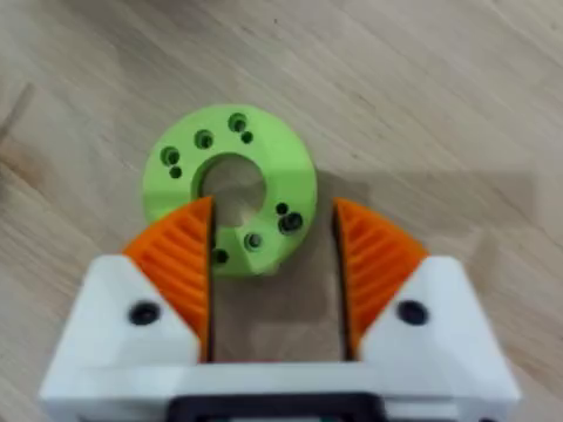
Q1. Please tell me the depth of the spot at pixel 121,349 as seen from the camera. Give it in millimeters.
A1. Roughly 128mm from the viewpoint.

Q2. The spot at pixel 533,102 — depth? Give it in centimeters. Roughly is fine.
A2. Approximately 23cm.

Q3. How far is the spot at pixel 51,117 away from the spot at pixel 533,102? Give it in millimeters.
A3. Approximately 263mm.

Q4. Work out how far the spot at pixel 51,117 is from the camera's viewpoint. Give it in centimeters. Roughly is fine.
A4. Its depth is about 24cm.

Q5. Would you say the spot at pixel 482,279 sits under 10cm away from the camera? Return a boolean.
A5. False

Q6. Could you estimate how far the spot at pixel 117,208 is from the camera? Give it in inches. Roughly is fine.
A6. It's roughly 9in from the lens.

